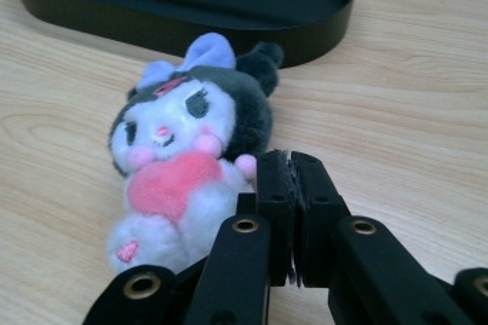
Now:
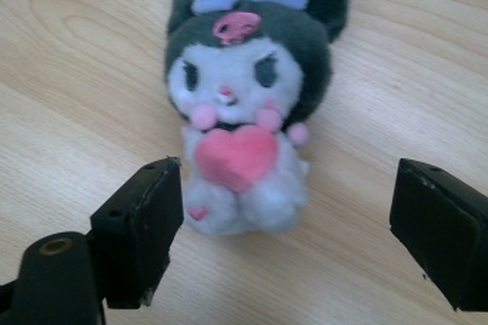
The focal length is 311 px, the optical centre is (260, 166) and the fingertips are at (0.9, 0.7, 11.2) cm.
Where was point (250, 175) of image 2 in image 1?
[185, 188]
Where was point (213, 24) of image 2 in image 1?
[151, 89]
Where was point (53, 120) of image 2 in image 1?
out of view
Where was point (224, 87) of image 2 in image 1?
[160, 128]
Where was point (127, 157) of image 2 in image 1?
[64, 242]
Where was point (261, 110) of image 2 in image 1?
[198, 137]
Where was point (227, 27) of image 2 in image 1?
[164, 89]
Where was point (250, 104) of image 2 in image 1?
[186, 136]
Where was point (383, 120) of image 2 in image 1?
[343, 176]
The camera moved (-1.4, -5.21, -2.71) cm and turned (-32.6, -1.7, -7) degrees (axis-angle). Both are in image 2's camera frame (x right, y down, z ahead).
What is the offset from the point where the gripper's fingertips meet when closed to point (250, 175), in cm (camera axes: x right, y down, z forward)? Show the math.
Same point in image 1: (185, 188)
Lens distortion: small
Without the rotation = (185, 188) rotated by (32.6, 1.7, 7) degrees = (195, -13)
Shift in y = -13 - 175 = -188 px
Pixels from centre = -13 - 166 = -179 px
Depth = (focal length * move down - pixels from centre * move ahead) / shift = (311 * (-5.21) - (-179) * (-2.71)) / (-188) = (-1620.31 - 485.09) / (-188) = -2105.4 / (-188) = 11.2 cm
Right of the camera = (x - centre x) * depth / focal length = (250 - 260) * 11.2 / 311 = -0.4 cm
Down from the camera = (y - centre y) * depth / focal length = (175 - 166) * 11.2 / 311 = 0.3 cm
From the fingertips = (right, down, depth) - fingertips = (-0.4, 0.3, 11.2) - (0.9, 0.7, 11.2) = (-1.3, -0.4, 0.0) cm
Would the fingertips close on that exact spot? yes
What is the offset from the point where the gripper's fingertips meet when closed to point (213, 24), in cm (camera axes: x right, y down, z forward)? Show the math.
Same point in image 1: (151, 89)
Lens distortion: small
Without the rotation = (151, 89) rotated by (32.6, 1.7, 7) degrees = (146, -180)
Shift in y = -180 - 24 = -204 px
Pixels from centre = -180 - 166 = -346 px
Depth = (focal length * move down - pixels from centre * move ahead) / shift = (311 * (-5.21) - (-346) * (-2.71)) / (-204) = (-1620.31 - 937.66) / (-204) = -2557.97 / (-204) = 12.5 cm
Right of the camera = (x - centre x) * depth / focal length = (213 - 260) * 12.5 / 311 = -1.9 cm
Down from the camera = (y - centre y) * depth / focal length = (24 - 166) * 12.5 / 311 = -5.7 cm
From the fingertips = (right, down, depth) - fingertips = (-1.9, -5.7, 12.5) - (0.9, 0.7, 11.2) = (-2.8, -6.4, 1.3) cm
Would the fingertips close on that exact spot? no
